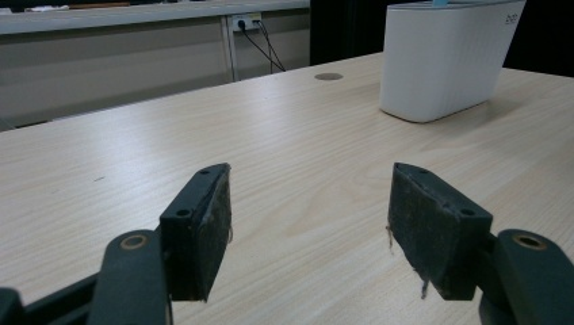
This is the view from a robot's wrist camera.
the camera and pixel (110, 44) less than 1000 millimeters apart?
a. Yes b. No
b.
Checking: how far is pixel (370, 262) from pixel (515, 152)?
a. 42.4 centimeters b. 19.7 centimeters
b.
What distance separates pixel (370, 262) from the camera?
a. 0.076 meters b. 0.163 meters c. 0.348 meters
b.
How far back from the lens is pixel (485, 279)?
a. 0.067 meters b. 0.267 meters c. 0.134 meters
a.
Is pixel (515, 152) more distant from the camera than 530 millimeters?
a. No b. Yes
a.
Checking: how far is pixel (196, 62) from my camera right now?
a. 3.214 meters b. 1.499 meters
b.
